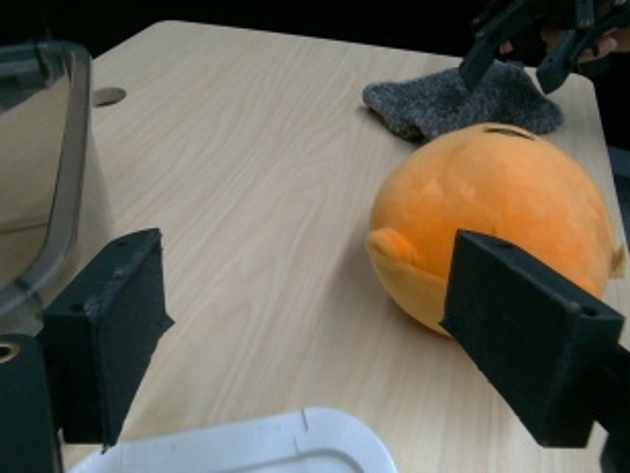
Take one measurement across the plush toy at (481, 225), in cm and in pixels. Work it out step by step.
Real size: about 12.8 cm
Edges: (369, 256), (599, 194)
Apparent size = sqrt((599 - 369)^2 + (256 - 194)^2) = 238 px
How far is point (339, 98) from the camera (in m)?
0.492
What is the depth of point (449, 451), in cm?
22.3
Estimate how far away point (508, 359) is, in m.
0.083
